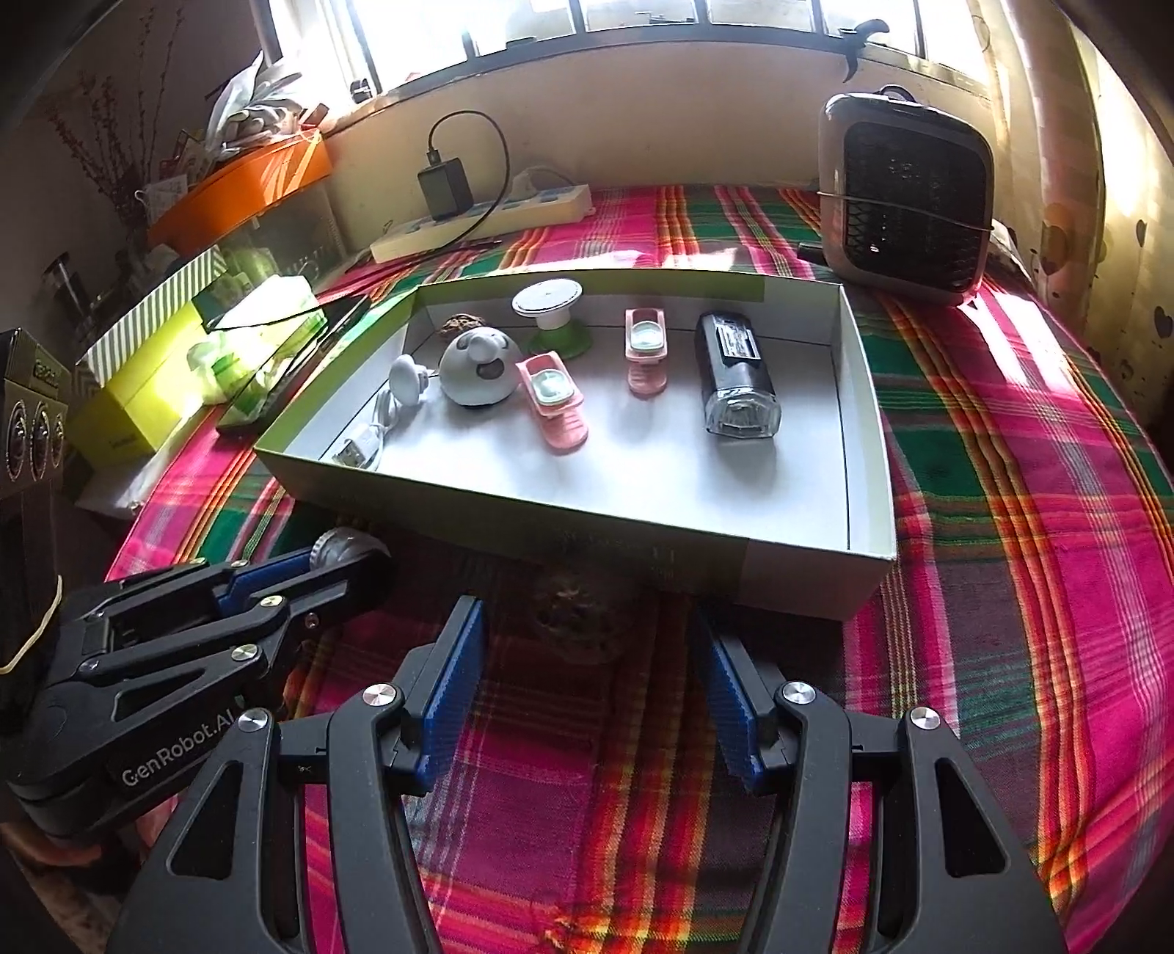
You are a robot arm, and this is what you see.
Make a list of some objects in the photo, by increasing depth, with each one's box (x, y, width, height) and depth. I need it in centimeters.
1. shallow cardboard box: [257, 269, 639, 350], 13.7 cm
2. pink plastic clip: [516, 352, 72, 99], 16.2 cm
3. pink plastic clip: [625, 308, 43, 88], 18.1 cm
4. white round figurine: [438, 327, 86, 80], 19.8 cm
5. white power strip: [371, 185, 223, 78], 36.9 cm
6. black power adapter: [418, 148, 55, 74], 38.5 cm

